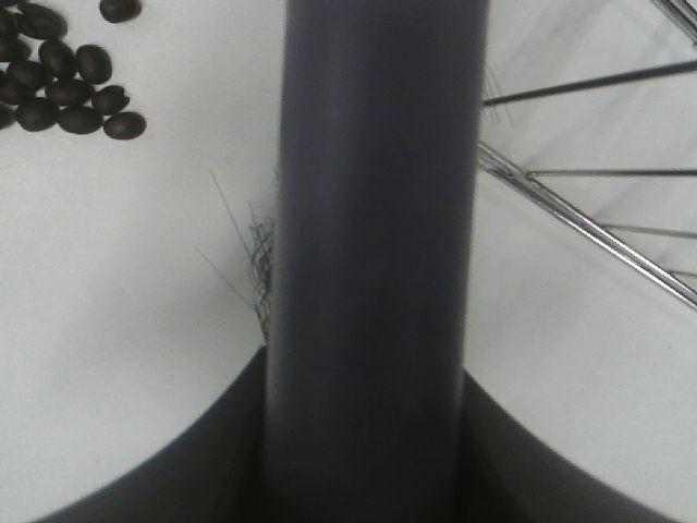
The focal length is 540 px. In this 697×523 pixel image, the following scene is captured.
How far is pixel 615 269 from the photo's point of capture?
0.208 metres

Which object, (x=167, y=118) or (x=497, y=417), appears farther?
(x=167, y=118)

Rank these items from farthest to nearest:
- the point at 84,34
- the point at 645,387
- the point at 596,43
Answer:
the point at 645,387, the point at 596,43, the point at 84,34

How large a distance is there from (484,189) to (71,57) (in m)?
0.128

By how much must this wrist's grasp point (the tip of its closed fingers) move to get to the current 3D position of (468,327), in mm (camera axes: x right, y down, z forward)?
(42, -1, 73)

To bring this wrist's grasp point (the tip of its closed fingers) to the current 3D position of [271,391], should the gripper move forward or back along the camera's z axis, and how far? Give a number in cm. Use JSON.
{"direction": "back", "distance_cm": 3.6}

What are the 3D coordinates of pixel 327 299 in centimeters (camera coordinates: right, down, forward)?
(-0.3, 0.8, 7.5)

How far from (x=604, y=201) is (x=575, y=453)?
102 millimetres

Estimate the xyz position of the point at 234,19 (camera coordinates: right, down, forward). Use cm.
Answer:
(-3.1, -6.2, 15.1)

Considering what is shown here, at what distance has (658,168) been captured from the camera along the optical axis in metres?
0.204

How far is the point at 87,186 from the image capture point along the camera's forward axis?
5.86 inches

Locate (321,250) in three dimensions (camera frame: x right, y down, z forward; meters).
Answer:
(-0.004, 0.001, 0.075)

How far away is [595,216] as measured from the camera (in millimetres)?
200

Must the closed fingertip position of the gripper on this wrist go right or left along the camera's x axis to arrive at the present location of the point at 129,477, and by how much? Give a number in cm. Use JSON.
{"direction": "left", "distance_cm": 2.8}

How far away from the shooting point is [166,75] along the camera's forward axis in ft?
0.489

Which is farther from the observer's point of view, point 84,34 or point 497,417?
point 84,34

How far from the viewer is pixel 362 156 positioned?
0.072m

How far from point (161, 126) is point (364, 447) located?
110 mm

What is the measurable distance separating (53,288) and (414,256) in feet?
0.391

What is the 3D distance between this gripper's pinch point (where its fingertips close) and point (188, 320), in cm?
6.6

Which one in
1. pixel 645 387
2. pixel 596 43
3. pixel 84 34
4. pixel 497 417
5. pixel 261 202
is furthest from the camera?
pixel 645 387

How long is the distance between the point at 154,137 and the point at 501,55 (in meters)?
0.110

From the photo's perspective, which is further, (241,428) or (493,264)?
(493,264)

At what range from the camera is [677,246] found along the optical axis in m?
0.214

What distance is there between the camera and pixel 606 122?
193 mm

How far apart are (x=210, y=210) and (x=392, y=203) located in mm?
98

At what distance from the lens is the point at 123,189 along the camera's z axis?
0.498 ft
